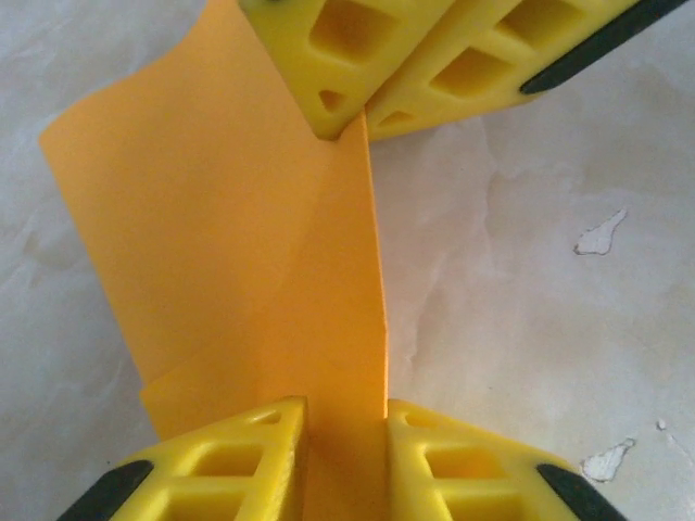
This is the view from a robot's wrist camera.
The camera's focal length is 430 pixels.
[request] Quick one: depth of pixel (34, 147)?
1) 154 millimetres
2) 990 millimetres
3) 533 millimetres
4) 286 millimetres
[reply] 1
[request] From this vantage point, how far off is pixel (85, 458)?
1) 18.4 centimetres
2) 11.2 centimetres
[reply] 2
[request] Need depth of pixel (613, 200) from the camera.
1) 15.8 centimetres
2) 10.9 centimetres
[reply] 2
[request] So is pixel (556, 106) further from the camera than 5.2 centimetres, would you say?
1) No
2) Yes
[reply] 2
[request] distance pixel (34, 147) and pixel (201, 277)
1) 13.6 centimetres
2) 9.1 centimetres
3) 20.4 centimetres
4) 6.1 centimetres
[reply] 2
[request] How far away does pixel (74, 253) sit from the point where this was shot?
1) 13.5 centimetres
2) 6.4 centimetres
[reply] 1
